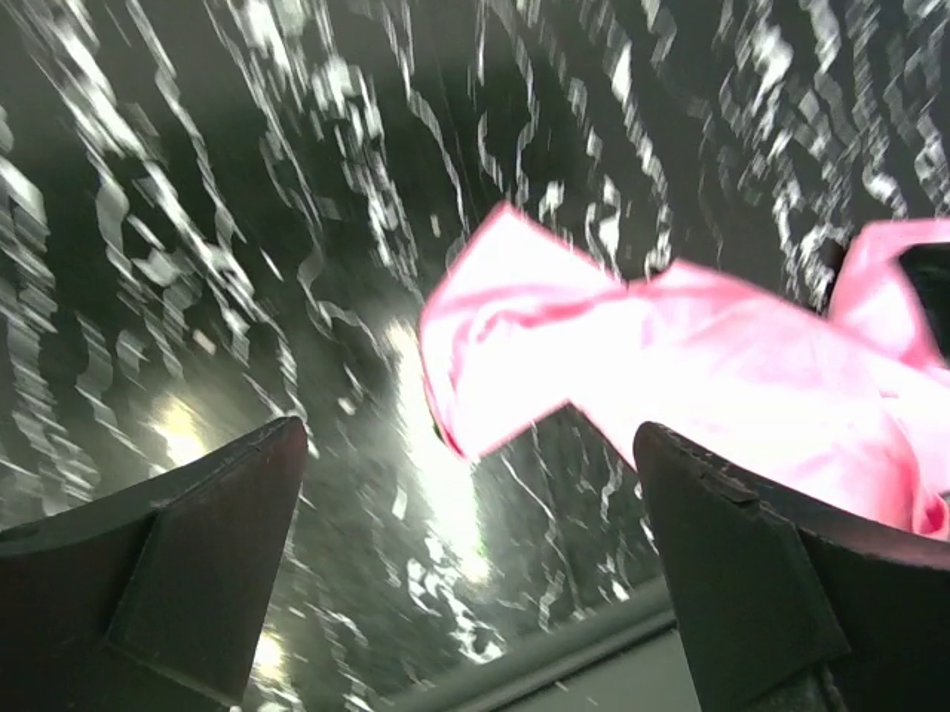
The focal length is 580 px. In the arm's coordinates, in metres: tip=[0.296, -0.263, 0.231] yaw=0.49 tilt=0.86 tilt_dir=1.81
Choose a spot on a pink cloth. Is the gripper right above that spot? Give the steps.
Pink cloth: pixel (829, 407)
Going straight down, the gripper lands at: (372, 376)
Gap right in the picture ≈ 0.325 m
Gap up in the picture ≈ -0.022 m
Picture right, in the arm's axes = (cos(yaw), sin(yaw)) = (cos(0.49), sin(0.49)) = (0.882, 0.471)
Picture up, in the arm's axes = (-sin(yaw), cos(yaw)) = (-0.471, 0.882)
Move = gap right × picture right + gap up × picture up = 0.325 × (0.882, 0.471) + (-0.022) × (-0.471, 0.882) = (0.297, 0.134) m
Goal = tip + move = (0.296, -0.263) + (0.297, 0.134) = (0.593, -0.129) m
Distance to move = √(0.297² + 0.134²) = 0.326 m
Lined up (within 0.02 m)? 0.326 ≥ 0.02, so no
